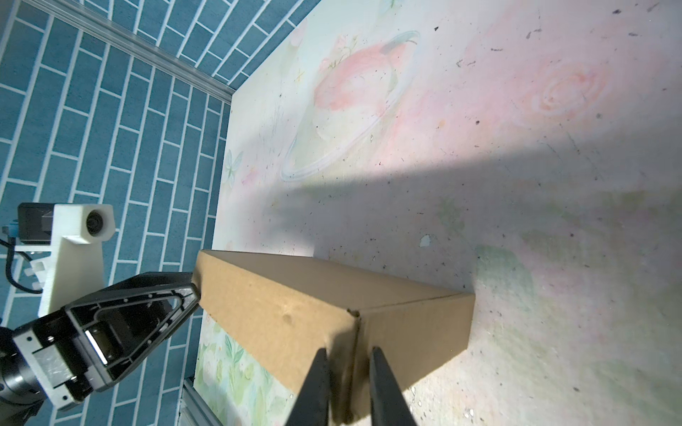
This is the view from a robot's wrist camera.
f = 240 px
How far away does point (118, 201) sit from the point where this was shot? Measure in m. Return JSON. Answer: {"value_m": 0.536}
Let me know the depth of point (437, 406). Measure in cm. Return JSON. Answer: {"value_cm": 19.8}
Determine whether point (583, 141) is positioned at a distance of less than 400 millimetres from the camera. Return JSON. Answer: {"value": true}
